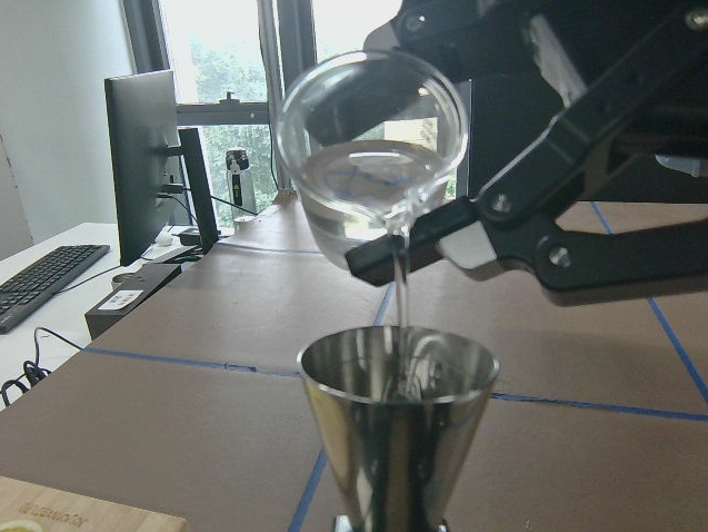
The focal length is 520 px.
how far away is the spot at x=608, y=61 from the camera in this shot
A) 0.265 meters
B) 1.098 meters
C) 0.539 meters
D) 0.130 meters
D) 0.130 meters
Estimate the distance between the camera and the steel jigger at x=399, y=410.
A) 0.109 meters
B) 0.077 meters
A) 0.109 meters
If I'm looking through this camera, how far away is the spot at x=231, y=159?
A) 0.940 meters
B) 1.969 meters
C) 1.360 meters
C) 1.360 meters
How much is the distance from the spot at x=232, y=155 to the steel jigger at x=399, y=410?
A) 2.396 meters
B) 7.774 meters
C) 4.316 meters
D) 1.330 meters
D) 1.330 meters
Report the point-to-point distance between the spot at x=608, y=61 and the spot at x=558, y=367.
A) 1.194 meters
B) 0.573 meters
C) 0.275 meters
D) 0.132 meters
B) 0.573 meters
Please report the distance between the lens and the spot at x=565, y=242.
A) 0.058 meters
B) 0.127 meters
B) 0.127 meters
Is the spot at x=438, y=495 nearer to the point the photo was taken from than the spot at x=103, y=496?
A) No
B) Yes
B) Yes
